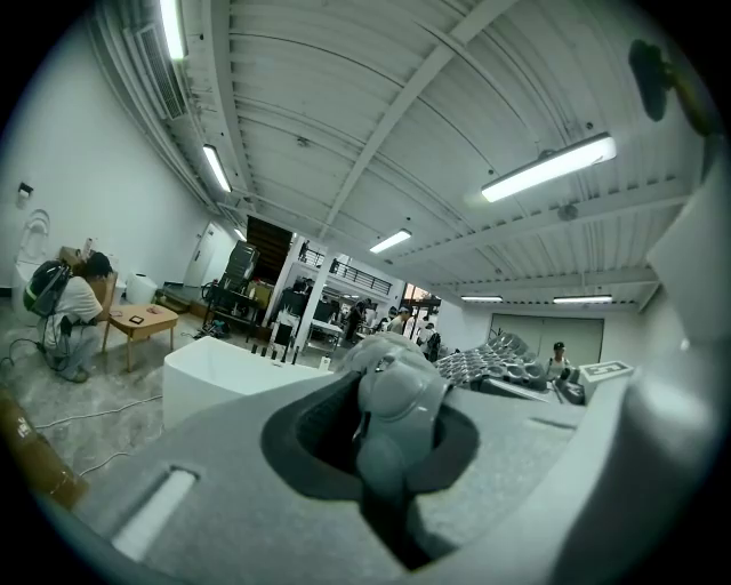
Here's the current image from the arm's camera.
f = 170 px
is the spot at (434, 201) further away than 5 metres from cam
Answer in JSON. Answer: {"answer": false}
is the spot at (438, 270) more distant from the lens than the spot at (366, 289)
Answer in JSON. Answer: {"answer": false}
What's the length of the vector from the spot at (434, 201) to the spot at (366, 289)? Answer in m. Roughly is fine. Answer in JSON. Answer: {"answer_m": 3.5}
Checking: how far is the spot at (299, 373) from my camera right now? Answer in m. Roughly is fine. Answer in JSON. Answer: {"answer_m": 1.4}
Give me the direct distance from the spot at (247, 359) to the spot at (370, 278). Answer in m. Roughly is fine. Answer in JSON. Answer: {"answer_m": 4.3}
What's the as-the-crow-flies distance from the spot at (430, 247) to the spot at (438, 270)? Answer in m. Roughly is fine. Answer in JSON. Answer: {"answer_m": 1.1}
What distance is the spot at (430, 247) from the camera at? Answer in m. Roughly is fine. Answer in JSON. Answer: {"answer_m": 3.0}
